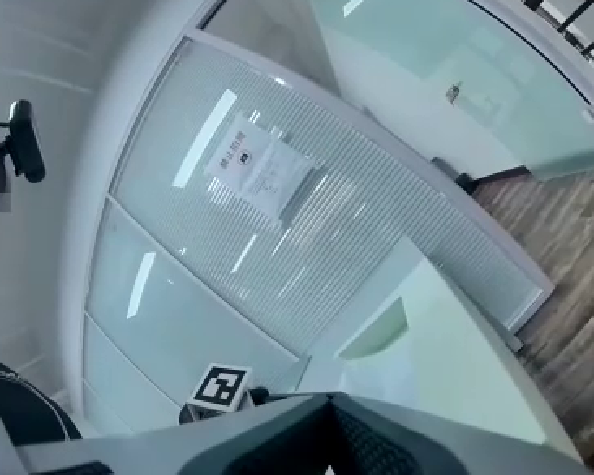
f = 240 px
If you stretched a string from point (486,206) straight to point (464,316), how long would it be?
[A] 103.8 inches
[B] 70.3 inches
A
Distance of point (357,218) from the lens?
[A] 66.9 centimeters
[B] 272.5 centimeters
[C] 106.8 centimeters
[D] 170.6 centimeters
C
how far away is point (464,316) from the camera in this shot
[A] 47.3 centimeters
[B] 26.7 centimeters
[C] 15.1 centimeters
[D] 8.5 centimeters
C
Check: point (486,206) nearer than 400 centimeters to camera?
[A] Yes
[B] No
A
